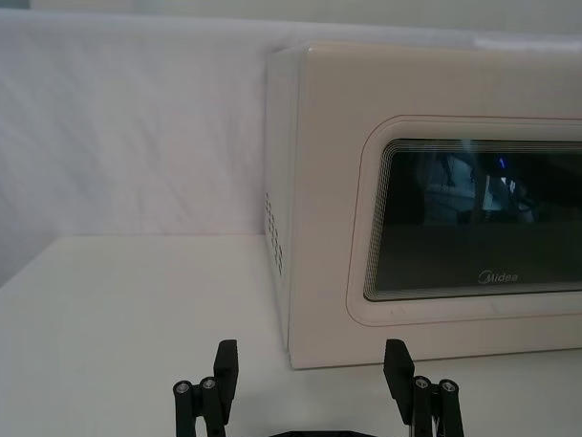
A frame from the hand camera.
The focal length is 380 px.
**For the log: distance between point (536,362) and the white cloth backdrop @ (125,137)?**
About 0.518 m.

**For the log: distance between point (243,73) and point (293,310)?**
About 0.332 m.

**For the log: distance between point (487,231) and point (51,43)?**
About 0.506 m.

**For the log: distance between point (309,343) and point (244,205)?**
About 0.300 m.

